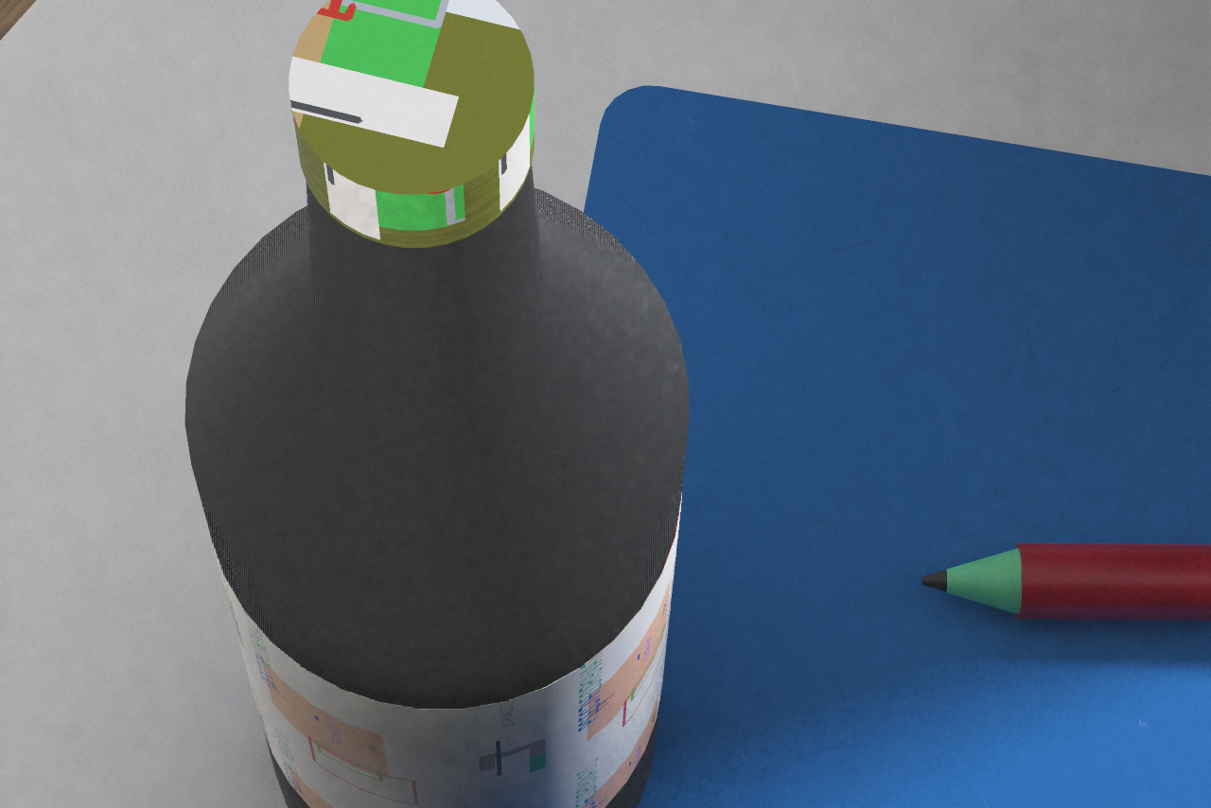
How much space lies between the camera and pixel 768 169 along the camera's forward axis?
31.01 inches

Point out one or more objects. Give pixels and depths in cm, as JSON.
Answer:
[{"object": "bottle", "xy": [440, 442], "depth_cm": 52.7}]

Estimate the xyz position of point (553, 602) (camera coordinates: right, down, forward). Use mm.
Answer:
(-8, 29, 558)

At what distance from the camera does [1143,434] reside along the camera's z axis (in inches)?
30.28

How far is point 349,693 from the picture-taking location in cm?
59.4

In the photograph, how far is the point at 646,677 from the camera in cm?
65.0

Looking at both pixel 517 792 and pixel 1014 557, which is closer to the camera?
pixel 517 792

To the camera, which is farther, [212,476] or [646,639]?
[646,639]

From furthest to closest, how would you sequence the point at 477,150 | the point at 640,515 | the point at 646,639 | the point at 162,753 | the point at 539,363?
the point at 162,753 → the point at 646,639 → the point at 640,515 → the point at 539,363 → the point at 477,150

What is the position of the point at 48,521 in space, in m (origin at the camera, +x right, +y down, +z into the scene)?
(-0.111, 0.024, 0.760)

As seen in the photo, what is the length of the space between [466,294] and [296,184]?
0.977 feet

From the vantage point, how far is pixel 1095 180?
0.788 meters

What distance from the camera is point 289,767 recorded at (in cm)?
68.4

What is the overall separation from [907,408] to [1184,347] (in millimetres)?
58

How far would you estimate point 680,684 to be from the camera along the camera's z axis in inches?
29.53

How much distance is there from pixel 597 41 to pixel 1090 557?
153mm

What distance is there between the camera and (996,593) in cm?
74.6

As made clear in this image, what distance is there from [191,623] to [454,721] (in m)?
0.165
